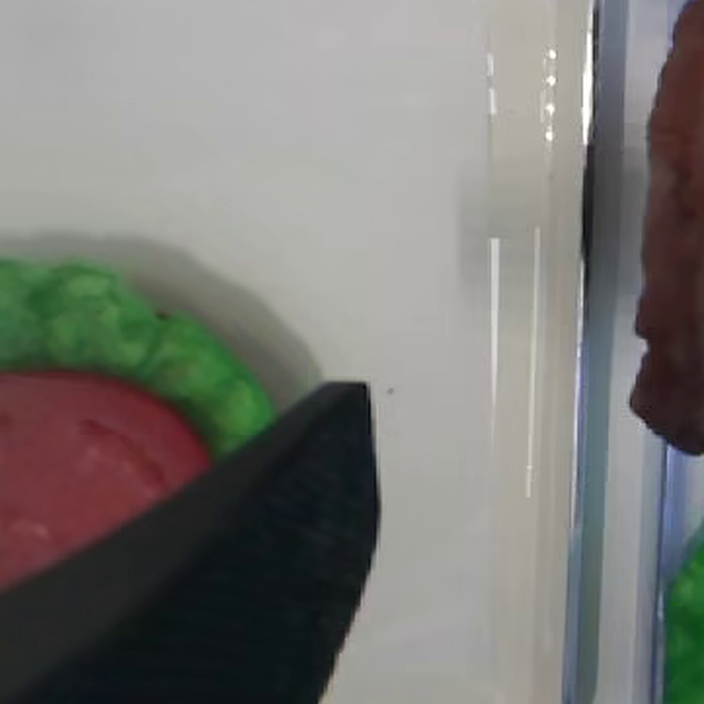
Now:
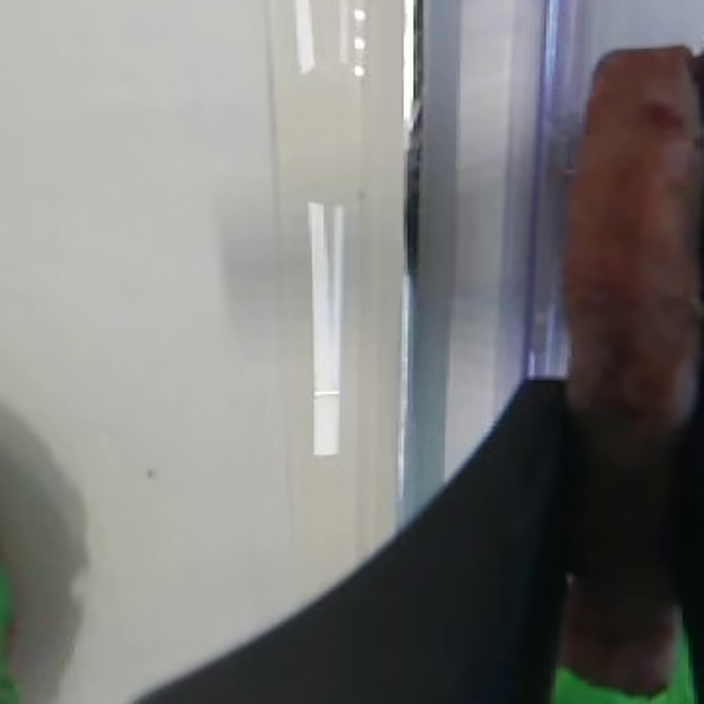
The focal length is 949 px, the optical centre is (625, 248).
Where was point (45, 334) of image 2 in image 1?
[326, 282]
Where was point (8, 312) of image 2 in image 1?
[302, 266]
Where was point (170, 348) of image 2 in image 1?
[411, 295]
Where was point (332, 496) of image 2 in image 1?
[524, 421]
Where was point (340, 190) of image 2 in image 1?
[535, 174]
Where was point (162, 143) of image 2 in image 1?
[412, 139]
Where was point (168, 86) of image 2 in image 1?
[418, 98]
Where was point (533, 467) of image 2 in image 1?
on the gripper
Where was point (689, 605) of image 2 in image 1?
on the gripper
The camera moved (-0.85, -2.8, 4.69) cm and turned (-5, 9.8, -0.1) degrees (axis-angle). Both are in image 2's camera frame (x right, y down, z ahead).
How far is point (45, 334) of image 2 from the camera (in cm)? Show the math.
In image 1: (326, 282)
Lens distortion: small
Corrected for the turn = (326, 282) rotated by (5, -9.8, 0.1) degrees = (135, 198)
Parallax in y = 198 − 334 = -136 px
Pixels from centre = 198 − 248 = -50 px
Depth = (focal length × move down − pixels from centre × move ahead) / parallax = (949 × (-2.8) − (-50) × 4.69) / (-136) = (-2657.2 − (-234.5)) / (-136) = -2422.7 / (-136) = 17.8 cm
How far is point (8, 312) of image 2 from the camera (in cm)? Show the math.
In image 1: (302, 266)
Lens distortion: too large to triangulate
Depth by eye ≈ 17.6 cm
